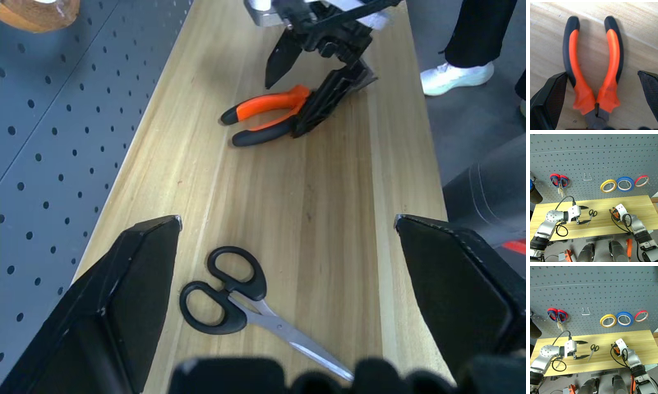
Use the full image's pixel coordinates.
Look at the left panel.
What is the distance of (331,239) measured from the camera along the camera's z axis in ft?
0.827

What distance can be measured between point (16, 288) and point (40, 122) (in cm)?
11.6

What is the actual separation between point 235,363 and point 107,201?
0.279 metres

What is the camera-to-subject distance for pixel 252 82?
344 millimetres

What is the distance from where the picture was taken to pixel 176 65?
37.6 cm

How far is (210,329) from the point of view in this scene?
22.4 centimetres

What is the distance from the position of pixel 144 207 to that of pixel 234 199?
0.263 ft

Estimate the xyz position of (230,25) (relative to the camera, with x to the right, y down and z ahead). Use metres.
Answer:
(-0.040, -0.217, 0.404)

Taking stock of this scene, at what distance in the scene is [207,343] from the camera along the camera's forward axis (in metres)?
0.225

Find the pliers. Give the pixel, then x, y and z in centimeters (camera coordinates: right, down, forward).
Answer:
(268, 127), at (0.5, -6.6, 29.7)

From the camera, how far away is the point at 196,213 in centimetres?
27.6

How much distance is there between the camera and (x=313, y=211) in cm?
26.5

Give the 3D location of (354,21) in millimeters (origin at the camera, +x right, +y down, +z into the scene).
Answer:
(64, -126, 226)

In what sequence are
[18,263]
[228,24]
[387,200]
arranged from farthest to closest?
[228,24] → [387,200] → [18,263]

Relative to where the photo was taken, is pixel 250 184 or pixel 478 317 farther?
pixel 250 184

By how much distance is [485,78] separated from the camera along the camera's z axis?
1.117 metres

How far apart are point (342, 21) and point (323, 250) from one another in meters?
0.162

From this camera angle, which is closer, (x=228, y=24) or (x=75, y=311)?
(x=75, y=311)
